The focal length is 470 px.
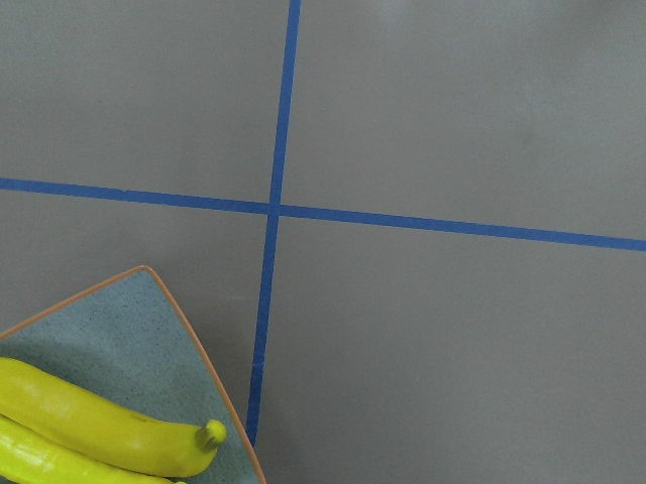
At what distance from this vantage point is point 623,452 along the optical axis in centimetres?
41.5

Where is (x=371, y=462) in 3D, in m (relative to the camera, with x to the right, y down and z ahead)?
(0.043, 0.191, 0.409)

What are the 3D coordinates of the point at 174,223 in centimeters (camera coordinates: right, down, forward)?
(-13.3, -1.8, 41.7)

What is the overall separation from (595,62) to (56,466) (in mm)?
563

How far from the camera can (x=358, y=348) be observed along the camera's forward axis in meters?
0.415

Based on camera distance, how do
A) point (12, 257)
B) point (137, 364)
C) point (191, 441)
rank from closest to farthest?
1. point (191, 441)
2. point (137, 364)
3. point (12, 257)

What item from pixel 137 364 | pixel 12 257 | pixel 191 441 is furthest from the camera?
pixel 12 257

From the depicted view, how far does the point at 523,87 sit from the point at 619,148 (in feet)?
0.345

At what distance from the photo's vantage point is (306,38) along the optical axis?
0.430 meters

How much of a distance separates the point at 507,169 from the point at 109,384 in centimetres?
38.6

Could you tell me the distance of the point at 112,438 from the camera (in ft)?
1.098

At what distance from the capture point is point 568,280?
1.387 feet

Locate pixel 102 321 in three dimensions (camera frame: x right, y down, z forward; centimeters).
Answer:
(-16.8, 5.9, 35.8)

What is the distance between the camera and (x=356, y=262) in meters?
0.419

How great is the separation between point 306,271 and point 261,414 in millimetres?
131

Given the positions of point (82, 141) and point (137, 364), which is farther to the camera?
point (82, 141)

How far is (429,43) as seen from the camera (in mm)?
432

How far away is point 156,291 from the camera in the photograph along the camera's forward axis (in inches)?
13.82

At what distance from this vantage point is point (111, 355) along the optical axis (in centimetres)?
36.7

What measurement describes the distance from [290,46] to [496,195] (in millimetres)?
232

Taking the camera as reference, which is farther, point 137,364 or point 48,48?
point 48,48

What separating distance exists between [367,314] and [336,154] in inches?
5.76
